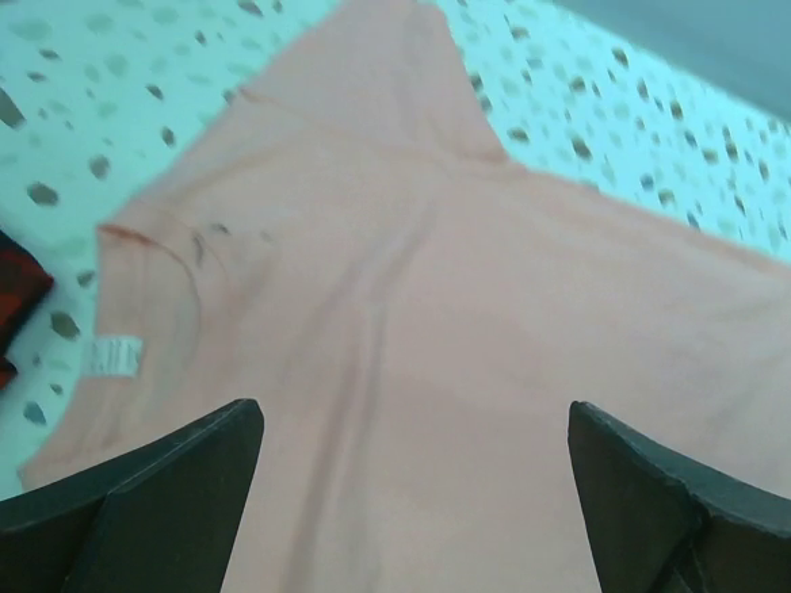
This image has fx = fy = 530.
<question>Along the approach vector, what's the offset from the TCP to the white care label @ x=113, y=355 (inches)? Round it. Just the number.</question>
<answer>5</answer>
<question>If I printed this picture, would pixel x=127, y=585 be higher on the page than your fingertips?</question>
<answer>No</answer>
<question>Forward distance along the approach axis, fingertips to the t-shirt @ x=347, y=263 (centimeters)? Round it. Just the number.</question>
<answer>22</answer>
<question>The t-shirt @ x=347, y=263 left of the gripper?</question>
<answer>Yes</answer>
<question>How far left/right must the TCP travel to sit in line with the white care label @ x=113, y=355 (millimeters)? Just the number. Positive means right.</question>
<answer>-200</answer>
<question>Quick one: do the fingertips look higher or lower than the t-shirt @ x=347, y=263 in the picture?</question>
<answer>Lower</answer>
